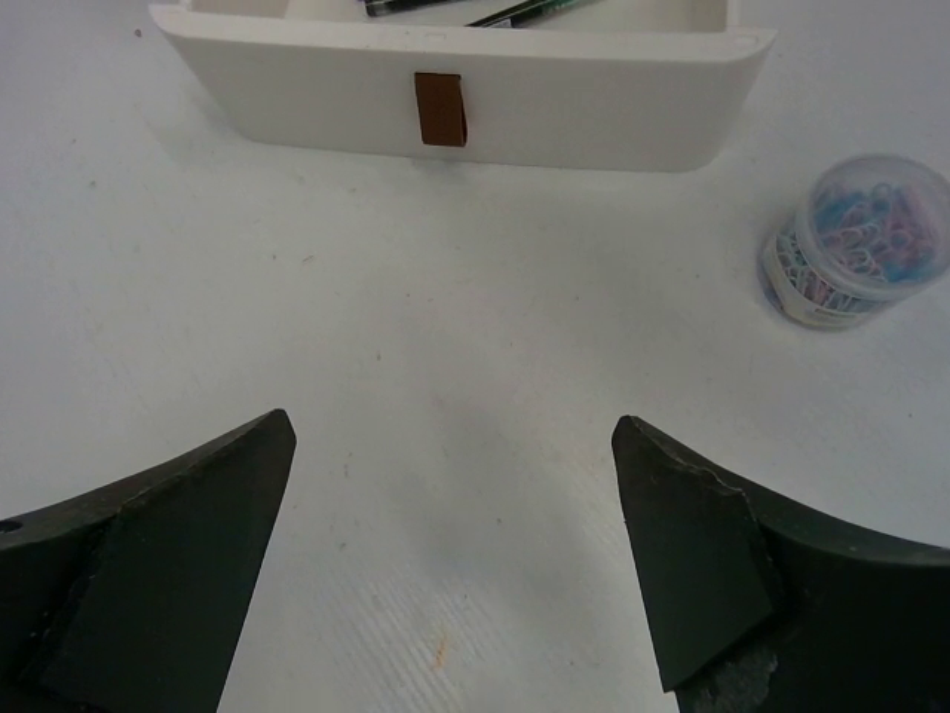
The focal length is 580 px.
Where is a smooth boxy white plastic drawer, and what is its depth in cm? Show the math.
Location: (594, 97)
Edge pixels: (204, 86), (751, 86)
Apparent size = 751 - 204 = 547 px
True size: about 25.6 cm
Distance from the camera = focal length * true size / apparent size = 580 * 25.6 / 547 = 27.1 cm
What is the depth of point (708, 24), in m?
0.267
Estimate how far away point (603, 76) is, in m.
0.237
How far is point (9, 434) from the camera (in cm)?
29.4
